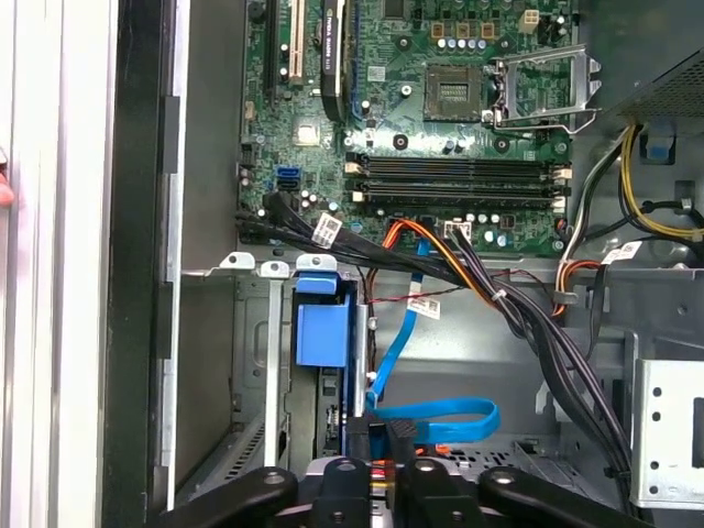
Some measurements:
What depth does the camera see point (32, 197) at? Measure in cm. Number only.
35.9

Which object lies further away from the lens, point (251, 171) or point (153, 407)?
point (251, 171)

Would you say point (325, 424) lies more than 10 cm from where the camera is?
yep

Can you estimate how far point (455, 223) is from point (251, 171)? Measure in cm. Number only.
15.6

the depth at point (455, 223)? Measure in cm. Number only.
30.3

From where this photo was taken, how far away is point (686, 172)? Measure in cm. Number only.
33.0

From point (153, 407), how far is point (311, 97)? Measure in cm. Number only.
24.8

Estimate depth: point (311, 97). Measure in cm. Number only.
33.1

